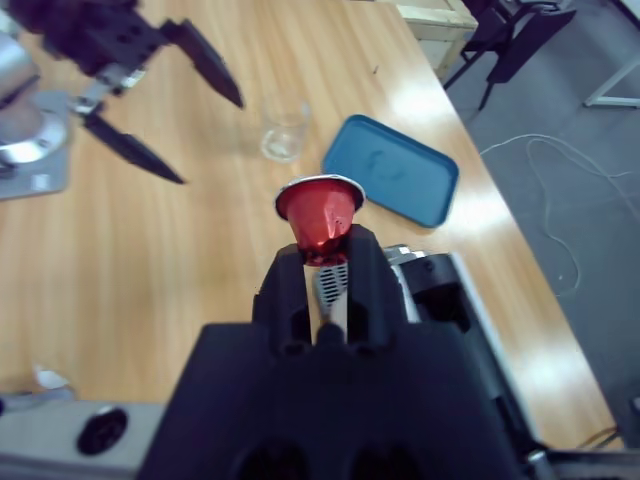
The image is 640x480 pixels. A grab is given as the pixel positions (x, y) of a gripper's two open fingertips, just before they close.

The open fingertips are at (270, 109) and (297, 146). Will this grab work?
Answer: No

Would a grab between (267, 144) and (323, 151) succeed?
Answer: No

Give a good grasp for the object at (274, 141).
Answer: [[256, 123], [309, 131]]

